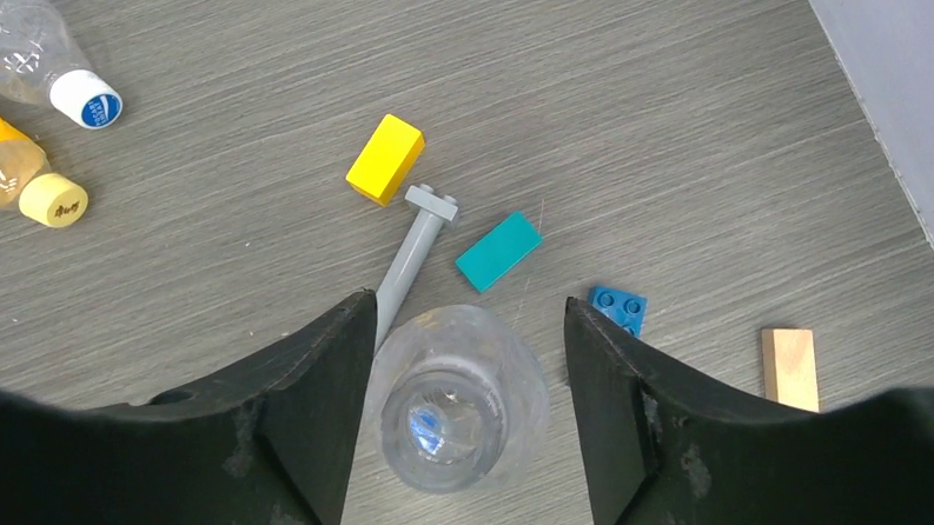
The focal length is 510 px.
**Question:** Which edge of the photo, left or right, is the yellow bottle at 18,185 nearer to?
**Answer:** left

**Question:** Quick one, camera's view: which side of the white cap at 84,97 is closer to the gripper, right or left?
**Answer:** right

